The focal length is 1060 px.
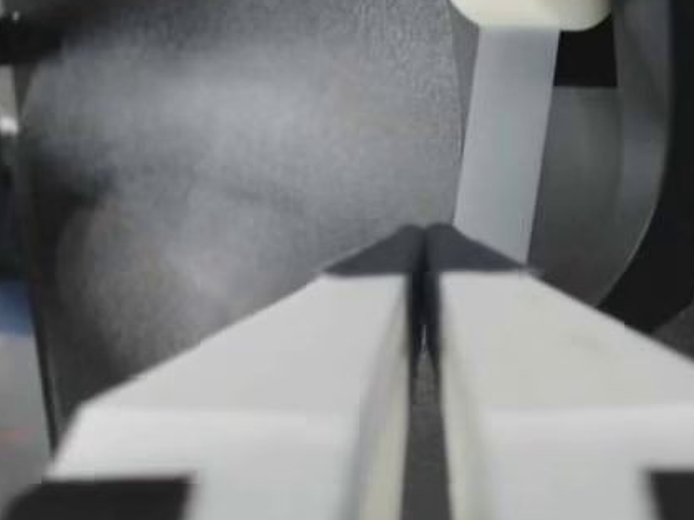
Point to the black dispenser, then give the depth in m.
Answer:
[661, 96], 0.196 m

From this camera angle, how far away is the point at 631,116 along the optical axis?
0.201 meters

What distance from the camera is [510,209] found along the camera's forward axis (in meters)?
0.204

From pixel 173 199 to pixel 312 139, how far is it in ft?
0.251

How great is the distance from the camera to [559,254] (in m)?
0.208

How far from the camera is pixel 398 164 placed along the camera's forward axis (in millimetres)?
296

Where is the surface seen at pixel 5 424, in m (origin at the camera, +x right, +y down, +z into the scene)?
(-0.625, 0.303, 1.975)

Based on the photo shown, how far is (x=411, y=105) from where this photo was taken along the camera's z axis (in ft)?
0.944

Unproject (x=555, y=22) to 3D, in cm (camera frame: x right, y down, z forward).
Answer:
(4.0, -4.5, 19.8)

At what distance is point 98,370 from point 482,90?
27.0 centimetres

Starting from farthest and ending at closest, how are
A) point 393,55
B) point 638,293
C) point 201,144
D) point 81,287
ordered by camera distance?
point 81,287 > point 201,144 > point 393,55 > point 638,293

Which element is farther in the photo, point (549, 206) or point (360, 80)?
point (360, 80)

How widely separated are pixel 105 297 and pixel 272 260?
0.104 m

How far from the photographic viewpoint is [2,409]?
6.458 feet

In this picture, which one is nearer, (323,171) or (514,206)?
(514,206)

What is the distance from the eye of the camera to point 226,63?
1.109 feet

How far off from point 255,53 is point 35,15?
12.6 cm

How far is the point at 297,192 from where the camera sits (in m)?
0.328
